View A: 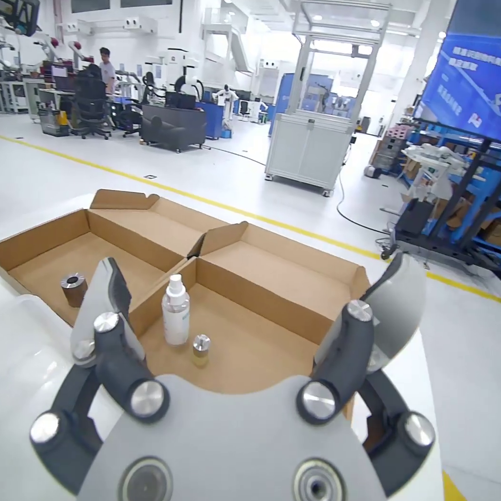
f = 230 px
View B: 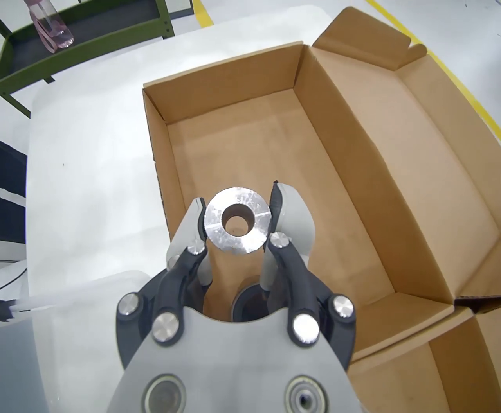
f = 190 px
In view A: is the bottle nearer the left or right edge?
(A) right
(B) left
B
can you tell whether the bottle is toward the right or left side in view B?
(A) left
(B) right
A
